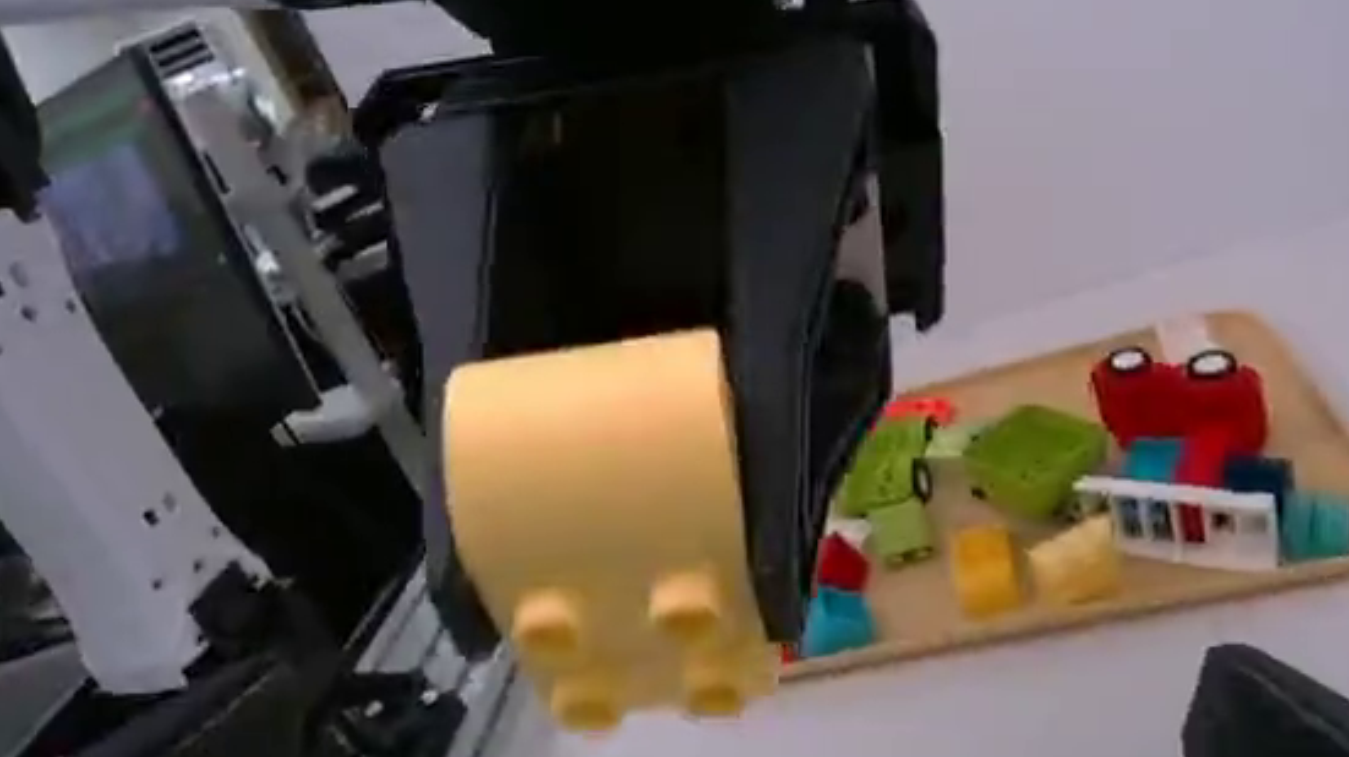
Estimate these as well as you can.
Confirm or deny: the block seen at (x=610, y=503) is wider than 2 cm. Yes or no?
yes

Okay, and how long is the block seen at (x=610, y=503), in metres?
0.046 m

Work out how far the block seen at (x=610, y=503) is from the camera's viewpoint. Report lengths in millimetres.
105 mm

